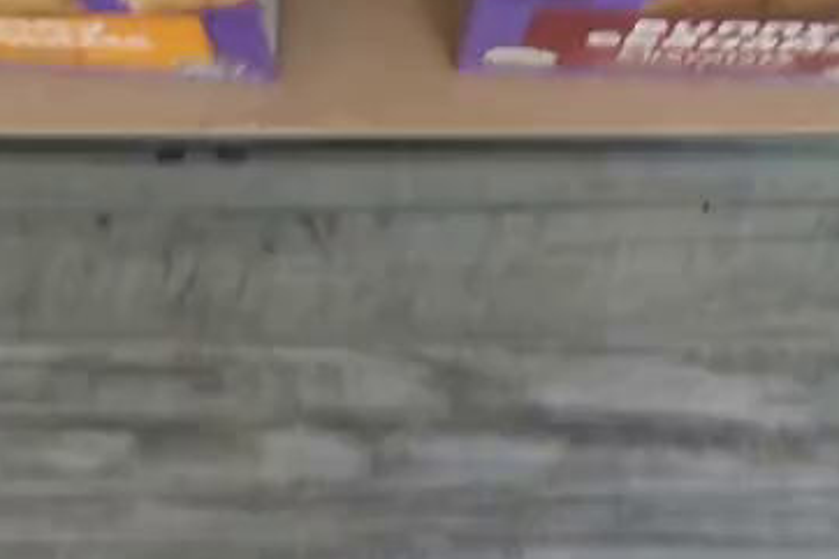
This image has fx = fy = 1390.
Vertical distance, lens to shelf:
0.448 m
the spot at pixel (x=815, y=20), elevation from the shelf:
0.081 m
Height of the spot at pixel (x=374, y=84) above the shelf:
0.000 m
